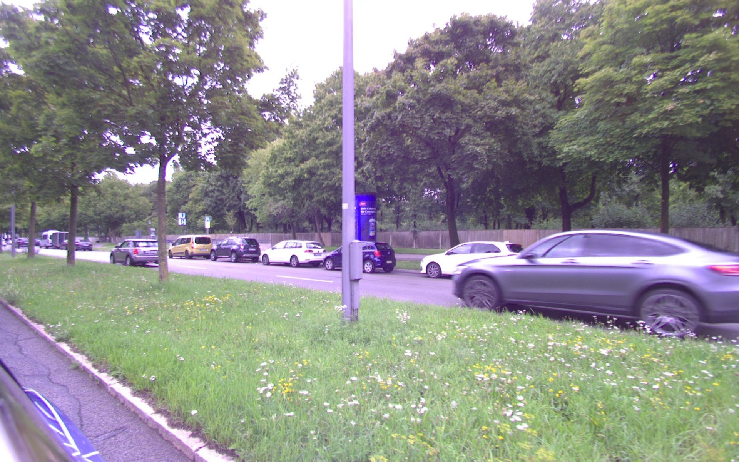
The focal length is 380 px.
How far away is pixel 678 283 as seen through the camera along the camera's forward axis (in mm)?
5427

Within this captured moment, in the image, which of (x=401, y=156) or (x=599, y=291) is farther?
(x=401, y=156)

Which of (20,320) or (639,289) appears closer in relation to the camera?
(639,289)

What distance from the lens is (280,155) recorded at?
95.6 feet

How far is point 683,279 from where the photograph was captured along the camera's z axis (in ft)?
17.7

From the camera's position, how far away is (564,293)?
6.37 m

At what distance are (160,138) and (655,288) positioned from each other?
9966mm

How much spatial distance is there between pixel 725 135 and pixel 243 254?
2466 centimetres

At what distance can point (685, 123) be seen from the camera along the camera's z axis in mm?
10620

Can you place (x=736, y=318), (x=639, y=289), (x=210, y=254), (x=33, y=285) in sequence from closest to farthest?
(x=736, y=318), (x=639, y=289), (x=33, y=285), (x=210, y=254)

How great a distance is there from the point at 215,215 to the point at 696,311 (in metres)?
70.4

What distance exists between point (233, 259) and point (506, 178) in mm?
17259

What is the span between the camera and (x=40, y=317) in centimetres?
616

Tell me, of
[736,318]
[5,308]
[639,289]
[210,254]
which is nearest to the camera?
[736,318]

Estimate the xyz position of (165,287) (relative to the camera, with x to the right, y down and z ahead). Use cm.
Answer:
(-435, 123, 843)

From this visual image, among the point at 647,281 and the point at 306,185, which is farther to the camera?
the point at 306,185

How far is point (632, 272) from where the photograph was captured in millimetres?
5786

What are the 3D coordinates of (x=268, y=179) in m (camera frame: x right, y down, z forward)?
(-7.01, -3.62, 28.29)

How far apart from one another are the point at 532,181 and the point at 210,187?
197 ft

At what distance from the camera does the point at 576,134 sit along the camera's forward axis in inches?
552

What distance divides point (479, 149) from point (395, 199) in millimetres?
19155

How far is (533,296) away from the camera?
6672 millimetres

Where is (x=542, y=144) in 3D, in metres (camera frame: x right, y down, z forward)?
(8.26, -3.84, 17.71)
